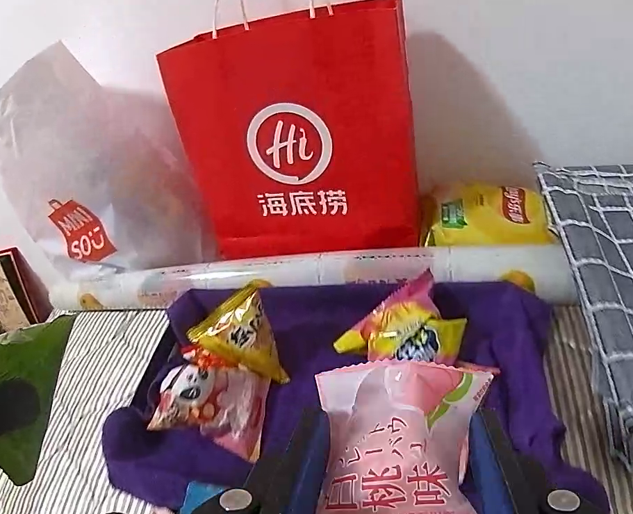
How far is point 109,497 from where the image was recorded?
0.30 meters

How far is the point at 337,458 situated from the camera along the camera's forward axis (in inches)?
4.03

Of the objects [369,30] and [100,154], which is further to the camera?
[100,154]

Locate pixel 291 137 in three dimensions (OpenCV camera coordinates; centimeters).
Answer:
(-2.6, -11.1, 39.0)

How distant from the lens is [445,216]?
437 mm

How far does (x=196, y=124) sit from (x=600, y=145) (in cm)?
45.5

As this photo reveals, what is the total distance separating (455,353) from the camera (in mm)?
318

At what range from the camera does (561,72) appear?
1.281 ft

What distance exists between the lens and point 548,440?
229mm

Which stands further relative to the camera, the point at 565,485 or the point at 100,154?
the point at 100,154

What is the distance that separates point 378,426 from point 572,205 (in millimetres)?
332

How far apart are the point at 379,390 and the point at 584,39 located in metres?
0.46

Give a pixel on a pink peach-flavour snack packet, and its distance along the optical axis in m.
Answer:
(398,464), 0.093 m

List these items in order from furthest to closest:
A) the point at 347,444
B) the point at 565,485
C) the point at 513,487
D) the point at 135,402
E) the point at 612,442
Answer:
the point at 135,402 → the point at 612,442 → the point at 565,485 → the point at 347,444 → the point at 513,487

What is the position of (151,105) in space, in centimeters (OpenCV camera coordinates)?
(-22.1, -19.9, 51.1)

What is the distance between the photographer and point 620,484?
0.710ft

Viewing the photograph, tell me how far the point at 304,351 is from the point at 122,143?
0.31 meters

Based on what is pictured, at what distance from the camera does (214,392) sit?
1.031ft

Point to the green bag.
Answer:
(2, 374)
